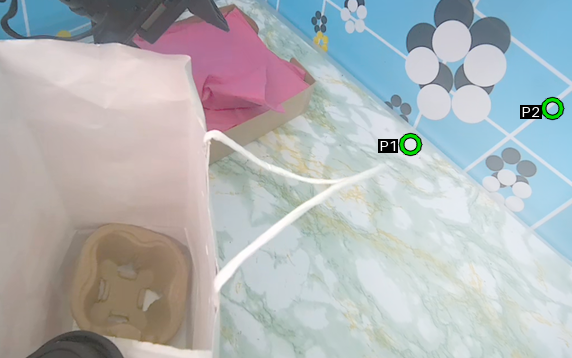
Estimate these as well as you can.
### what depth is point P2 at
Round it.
52 cm

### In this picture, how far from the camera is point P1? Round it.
62 cm

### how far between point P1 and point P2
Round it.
18 cm

